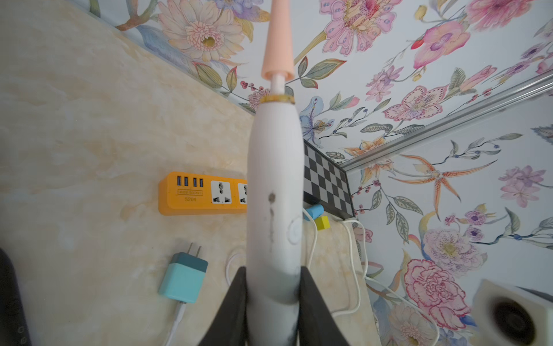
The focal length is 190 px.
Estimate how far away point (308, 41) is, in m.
0.369
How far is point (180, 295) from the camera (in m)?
0.216
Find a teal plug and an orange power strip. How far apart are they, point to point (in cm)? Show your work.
Teal plug: pixel (185, 274), depth ≈ 22.6 cm
Orange power strip: pixel (191, 193), depth ≈ 26.2 cm
Offset across the image ≈ 8.4 cm
Depth offset = 26.2 - 22.6 = 3.6 cm
Straight-line distance = sqrt(offset across the image^2 + depth offset^2) = sqrt(8.4^2 + 3.6^2) = 9.1 cm
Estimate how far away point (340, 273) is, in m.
0.508
